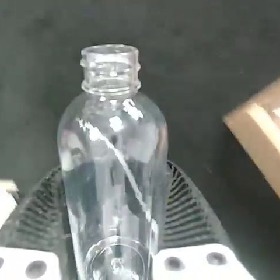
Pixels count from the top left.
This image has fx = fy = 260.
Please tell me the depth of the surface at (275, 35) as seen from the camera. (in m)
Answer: 0.201 m
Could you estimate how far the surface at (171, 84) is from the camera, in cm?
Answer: 20.0 cm
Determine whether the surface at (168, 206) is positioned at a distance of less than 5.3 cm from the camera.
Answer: no
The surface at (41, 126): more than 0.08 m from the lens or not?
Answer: yes
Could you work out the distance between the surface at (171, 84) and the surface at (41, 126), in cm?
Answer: 10.4 cm
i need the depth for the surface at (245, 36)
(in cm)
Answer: 20.2 cm
